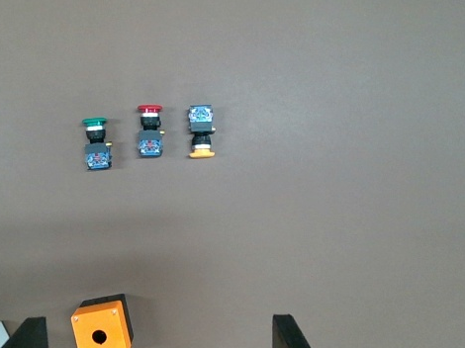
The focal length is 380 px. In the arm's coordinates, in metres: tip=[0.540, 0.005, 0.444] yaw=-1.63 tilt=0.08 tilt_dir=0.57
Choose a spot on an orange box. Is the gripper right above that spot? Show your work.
Orange box: at (102, 330)
Where the gripper would land: (188, 205)
Error right in the picture ≈ -0.129 m
Error up in the picture ≈ -0.179 m
Picture right, in the arm's axes = (cos(yaw), sin(yaw)) = (cos(-1.63), sin(-1.63)) = (-0.059, -0.998)
Picture up, in the arm's axes = (-sin(yaw), cos(yaw)) = (0.998, -0.059)
Move = error right × picture right + error up × picture up = -0.129 × (-0.059, -0.998) + (-0.179) × (0.998, -0.059) = (-0.171, 0.139) m
New position = tip + move = (0.540, 0.005) + (-0.171, 0.139) = (0.369, 0.144) m
Distance to move = √((-0.171)² + 0.139²) = 0.220 m
Lined up (within 0.02 m)? 0.220 ≥ 0.02, so no
